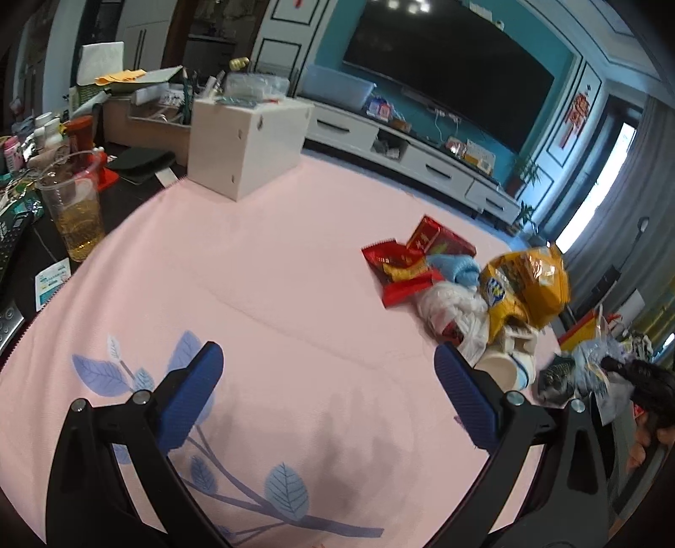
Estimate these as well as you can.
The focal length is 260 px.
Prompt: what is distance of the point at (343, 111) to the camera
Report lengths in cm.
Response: 153 cm.

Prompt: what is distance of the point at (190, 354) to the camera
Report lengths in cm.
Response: 17 cm.

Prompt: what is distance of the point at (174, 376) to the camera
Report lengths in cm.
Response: 7 cm.

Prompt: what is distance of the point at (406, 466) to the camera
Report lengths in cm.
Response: 15 cm.

